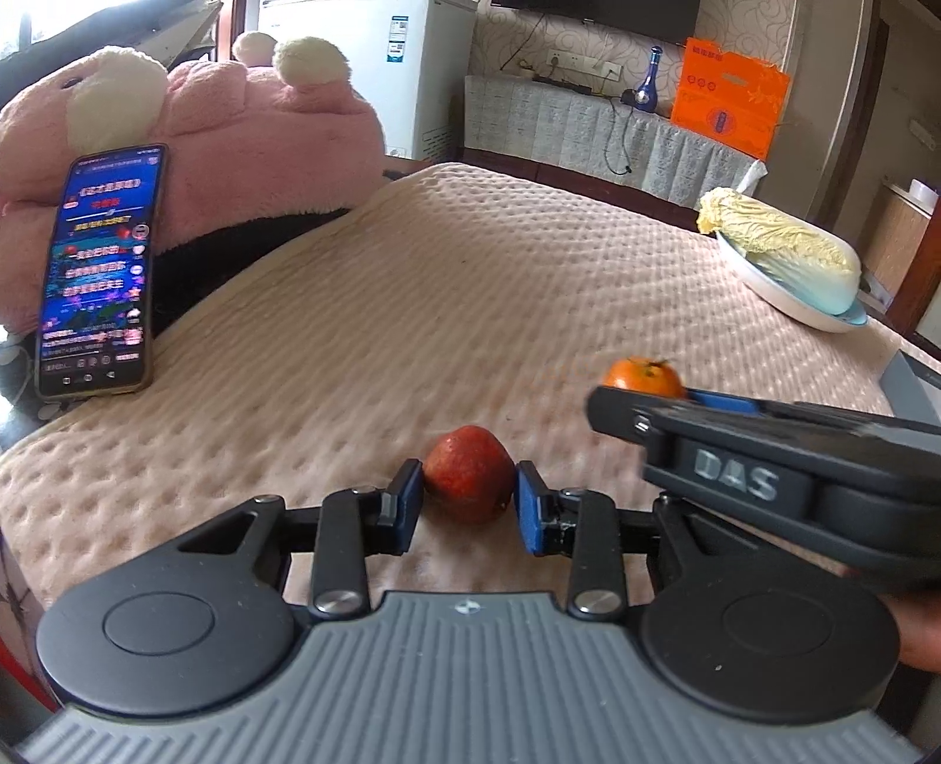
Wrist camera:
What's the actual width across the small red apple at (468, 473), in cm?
3.0 centimeters
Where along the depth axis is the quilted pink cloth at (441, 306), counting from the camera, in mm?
269 millimeters
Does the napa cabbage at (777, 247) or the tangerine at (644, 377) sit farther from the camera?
The napa cabbage
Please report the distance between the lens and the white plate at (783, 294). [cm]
32.7 centimeters
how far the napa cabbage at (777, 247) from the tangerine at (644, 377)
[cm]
32.9 centimeters
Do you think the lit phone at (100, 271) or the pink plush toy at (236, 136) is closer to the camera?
The lit phone
